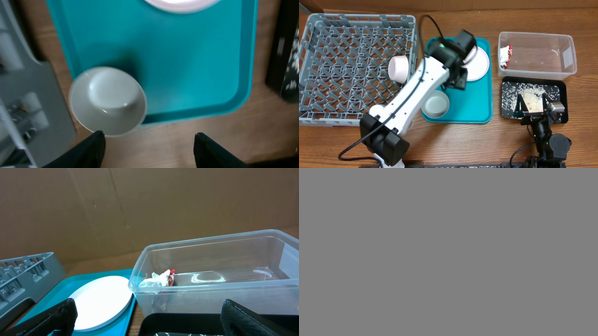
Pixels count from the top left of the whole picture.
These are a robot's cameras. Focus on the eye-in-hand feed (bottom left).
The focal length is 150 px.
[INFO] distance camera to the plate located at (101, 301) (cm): 40.1
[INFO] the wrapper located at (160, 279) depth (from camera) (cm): 37.7
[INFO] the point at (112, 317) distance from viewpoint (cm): 31.3
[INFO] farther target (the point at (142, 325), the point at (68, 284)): point at (68, 284)
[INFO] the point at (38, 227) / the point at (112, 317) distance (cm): 57.7
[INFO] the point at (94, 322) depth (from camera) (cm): 33.5
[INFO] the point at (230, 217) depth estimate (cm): 53.6
